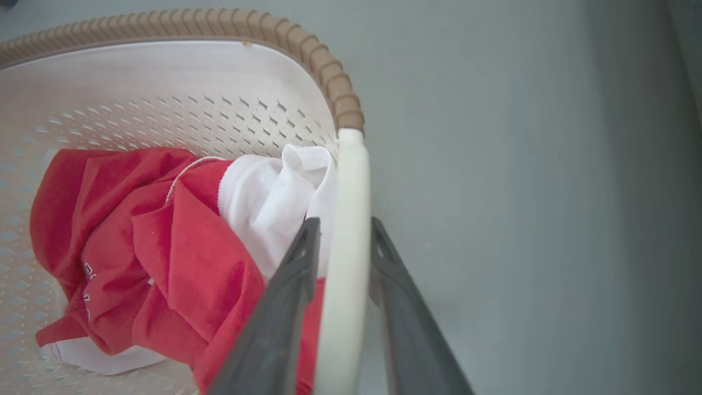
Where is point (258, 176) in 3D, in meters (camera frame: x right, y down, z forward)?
(-0.058, -0.025, 0.165)

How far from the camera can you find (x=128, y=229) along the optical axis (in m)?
0.170

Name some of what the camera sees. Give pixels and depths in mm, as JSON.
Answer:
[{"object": "white garment", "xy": [274, 203], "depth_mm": 157}]

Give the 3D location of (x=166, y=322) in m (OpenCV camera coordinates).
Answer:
(-0.117, 0.066, 0.166)

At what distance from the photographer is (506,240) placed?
0.625ft

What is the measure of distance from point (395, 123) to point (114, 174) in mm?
204

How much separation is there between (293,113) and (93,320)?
0.184 meters

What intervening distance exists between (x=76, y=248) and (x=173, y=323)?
86 millimetres

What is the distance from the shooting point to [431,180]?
203 millimetres

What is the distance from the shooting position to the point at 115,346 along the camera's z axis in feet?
0.559

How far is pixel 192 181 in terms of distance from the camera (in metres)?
0.170

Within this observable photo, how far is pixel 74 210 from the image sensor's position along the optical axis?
173 millimetres

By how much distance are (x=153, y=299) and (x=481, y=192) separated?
0.759ft

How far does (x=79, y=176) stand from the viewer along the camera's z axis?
17.9 centimetres

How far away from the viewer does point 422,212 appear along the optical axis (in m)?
0.200
